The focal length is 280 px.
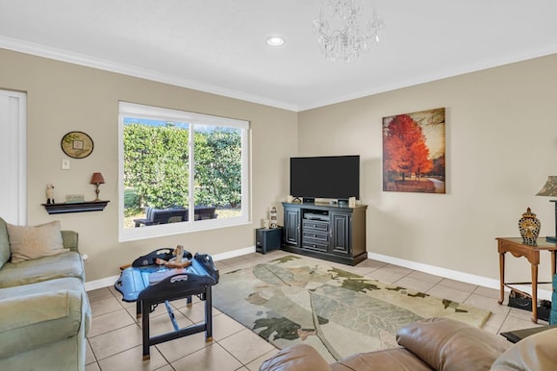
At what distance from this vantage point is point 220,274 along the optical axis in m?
3.94

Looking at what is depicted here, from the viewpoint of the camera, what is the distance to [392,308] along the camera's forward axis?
115 inches

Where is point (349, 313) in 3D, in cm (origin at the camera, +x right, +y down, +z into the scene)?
(70, 126, 281)

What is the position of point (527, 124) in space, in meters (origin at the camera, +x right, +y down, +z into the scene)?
(2.80, -0.69, 3.17)

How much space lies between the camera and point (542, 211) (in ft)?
10.2

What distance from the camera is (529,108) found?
3.16 metres

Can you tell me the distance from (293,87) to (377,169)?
73.6 inches

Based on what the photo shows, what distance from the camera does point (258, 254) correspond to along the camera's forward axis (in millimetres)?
4948

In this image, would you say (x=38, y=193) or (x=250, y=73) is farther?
(x=250, y=73)

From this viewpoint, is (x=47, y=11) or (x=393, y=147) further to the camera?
(x=393, y=147)

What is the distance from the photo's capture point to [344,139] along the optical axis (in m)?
4.95

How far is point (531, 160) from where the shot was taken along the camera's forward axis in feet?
10.4

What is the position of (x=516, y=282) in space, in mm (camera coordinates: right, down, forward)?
(2721, 1104, 3275)

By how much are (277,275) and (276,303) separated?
83 cm

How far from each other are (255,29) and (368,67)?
169cm

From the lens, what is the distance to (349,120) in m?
4.88

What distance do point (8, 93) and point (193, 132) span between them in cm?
210

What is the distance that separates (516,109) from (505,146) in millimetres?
433

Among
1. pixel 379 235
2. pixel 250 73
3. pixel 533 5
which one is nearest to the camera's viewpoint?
pixel 533 5

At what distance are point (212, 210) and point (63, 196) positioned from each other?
6.57 ft

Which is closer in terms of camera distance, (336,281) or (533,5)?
(533,5)

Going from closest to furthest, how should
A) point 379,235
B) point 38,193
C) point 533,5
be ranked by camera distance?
point 533,5
point 38,193
point 379,235

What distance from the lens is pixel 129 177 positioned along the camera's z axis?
3.78m
